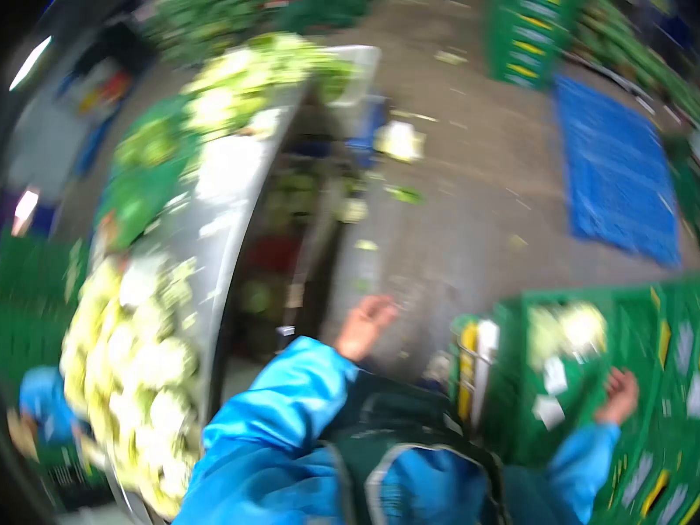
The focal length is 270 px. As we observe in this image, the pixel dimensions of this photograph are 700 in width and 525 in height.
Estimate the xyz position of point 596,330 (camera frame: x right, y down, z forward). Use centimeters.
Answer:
(55.4, 16.0, 40.1)

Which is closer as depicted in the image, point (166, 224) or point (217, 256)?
point (217, 256)

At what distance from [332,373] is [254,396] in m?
0.116

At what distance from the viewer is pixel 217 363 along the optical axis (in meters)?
0.606

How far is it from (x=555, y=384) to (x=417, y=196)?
108.9 centimetres

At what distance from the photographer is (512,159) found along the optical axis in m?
1.127

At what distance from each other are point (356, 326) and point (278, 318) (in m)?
0.619

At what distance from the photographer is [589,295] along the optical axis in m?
0.950

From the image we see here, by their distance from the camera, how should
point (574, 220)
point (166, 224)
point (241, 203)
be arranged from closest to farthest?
point (241, 203) < point (166, 224) < point (574, 220)

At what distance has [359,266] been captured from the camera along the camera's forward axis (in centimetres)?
137.3

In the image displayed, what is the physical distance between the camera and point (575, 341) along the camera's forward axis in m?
0.420

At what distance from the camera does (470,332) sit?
0.624 metres

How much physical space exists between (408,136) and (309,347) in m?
1.366

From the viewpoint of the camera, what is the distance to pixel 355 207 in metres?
1.383

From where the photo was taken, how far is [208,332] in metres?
0.588

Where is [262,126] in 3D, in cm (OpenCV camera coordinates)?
(-26.8, -40.5, 70.0)

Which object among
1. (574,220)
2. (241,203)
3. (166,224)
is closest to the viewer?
(241,203)

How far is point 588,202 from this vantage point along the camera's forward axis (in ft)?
3.011

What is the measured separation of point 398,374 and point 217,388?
806 mm

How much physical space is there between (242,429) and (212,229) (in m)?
0.542

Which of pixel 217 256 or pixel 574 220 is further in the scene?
pixel 574 220

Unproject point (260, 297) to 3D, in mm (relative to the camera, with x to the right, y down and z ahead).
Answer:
(-325, 125, 927)
